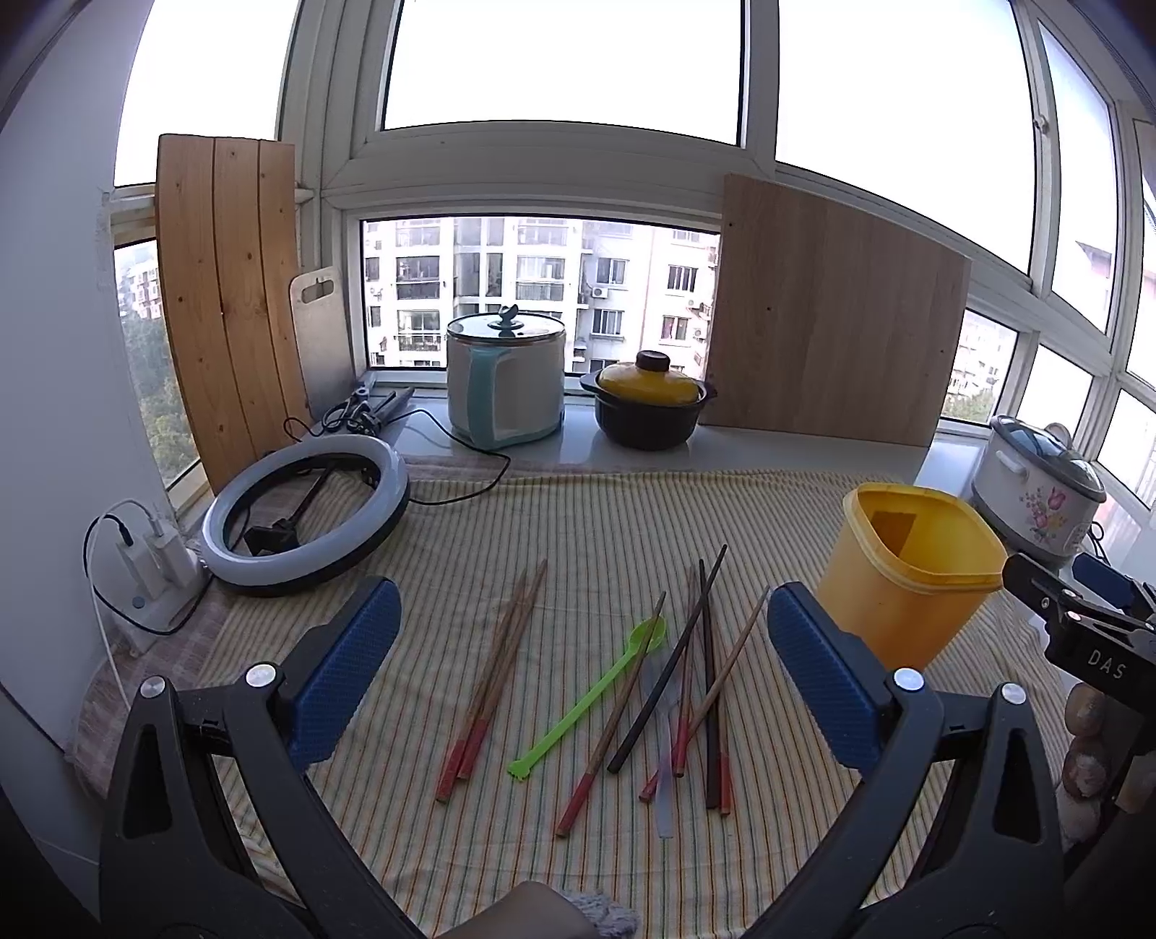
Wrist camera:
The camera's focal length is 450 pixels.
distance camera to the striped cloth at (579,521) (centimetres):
47
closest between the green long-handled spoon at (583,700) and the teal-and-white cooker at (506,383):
green long-handled spoon
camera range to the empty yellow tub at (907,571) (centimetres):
21
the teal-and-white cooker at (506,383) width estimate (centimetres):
16
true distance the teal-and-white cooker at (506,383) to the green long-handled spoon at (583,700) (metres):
0.38
